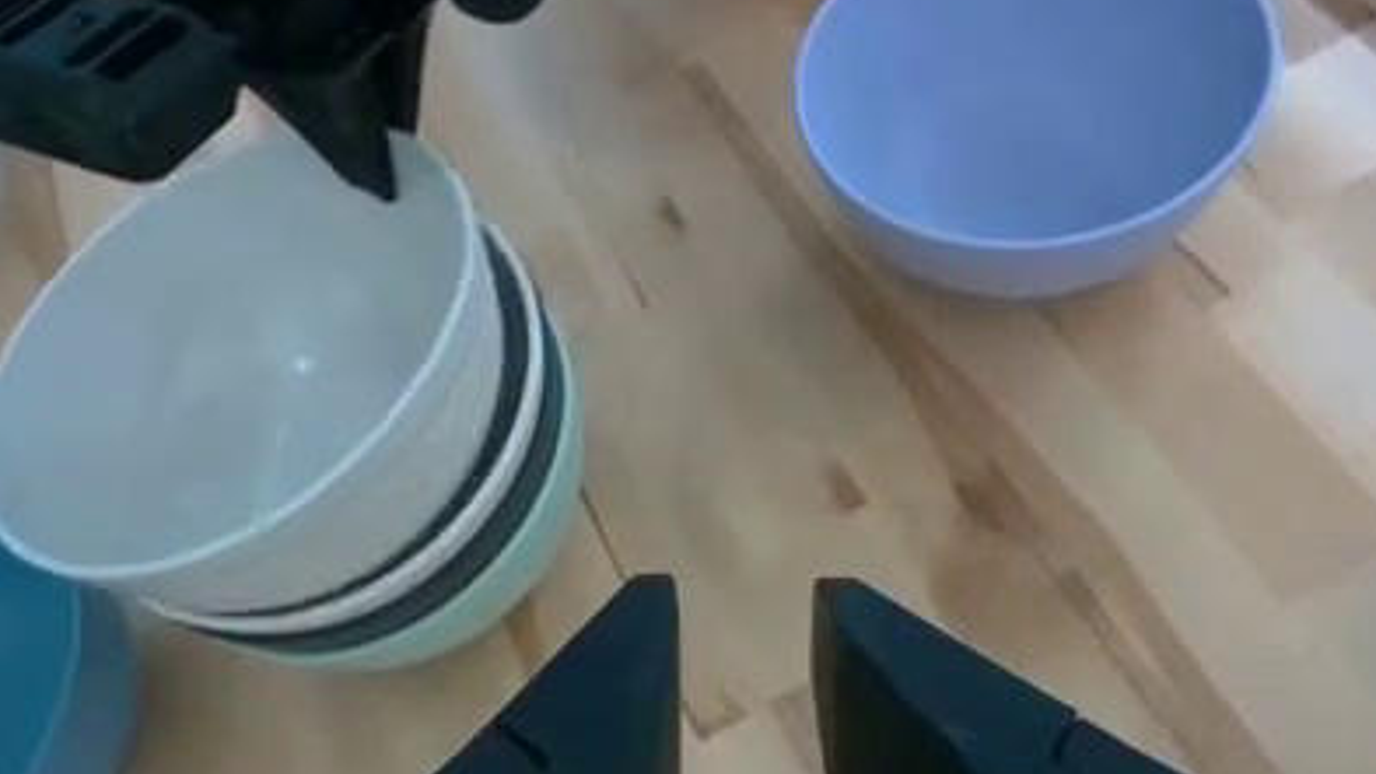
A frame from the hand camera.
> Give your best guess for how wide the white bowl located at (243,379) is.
About 147 mm across.
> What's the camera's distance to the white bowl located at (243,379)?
Around 367 mm.
